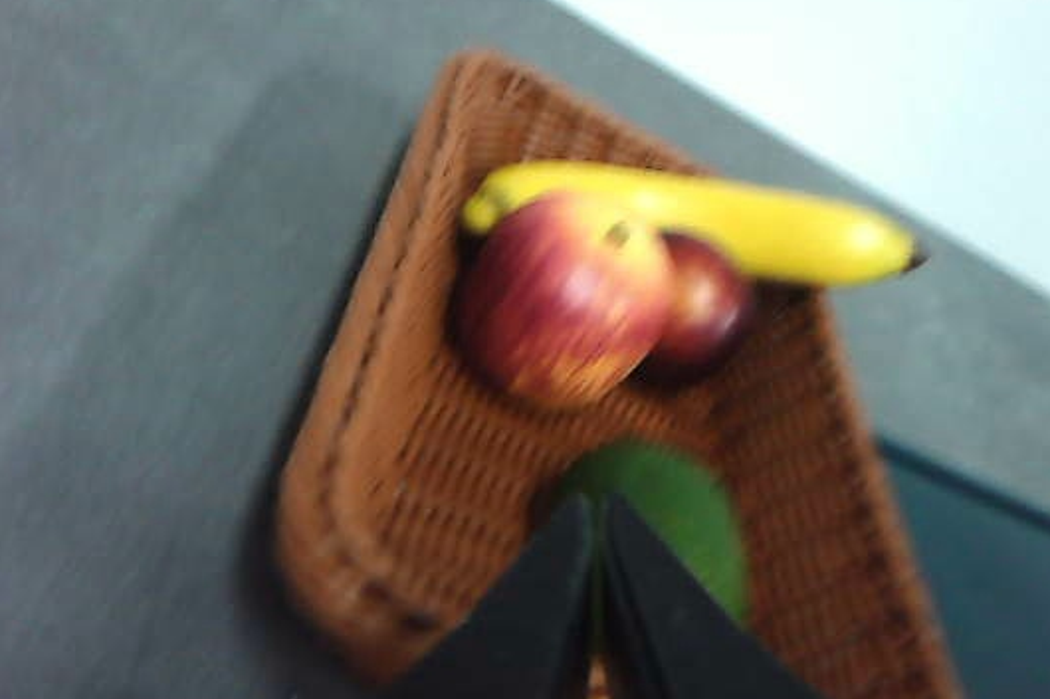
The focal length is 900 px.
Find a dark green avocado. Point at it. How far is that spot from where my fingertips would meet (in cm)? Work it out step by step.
Where the fingertips would meet: at (604, 520), depth ≈ 12.3 cm
Dark green avocado: at (672, 511), depth ≈ 24.9 cm
Ahead = object depth - fingertip depth = 24.9 - 12.3 = 12.6 cm
Right of the fingertips ≈ 2.0 cm
Down from the fingertips ≈ 2.8 cm
Distance = √(ahead² + right² + down²) = √(12.6² + 2.0² + 2.8²) = 13.1 cm
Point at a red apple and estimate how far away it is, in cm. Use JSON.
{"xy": [563, 296], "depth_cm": 28.9}
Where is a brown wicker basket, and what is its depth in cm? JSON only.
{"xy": [395, 482], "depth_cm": 27.0}
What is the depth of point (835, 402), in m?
0.351
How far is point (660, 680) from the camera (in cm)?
7.8
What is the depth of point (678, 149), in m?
0.625
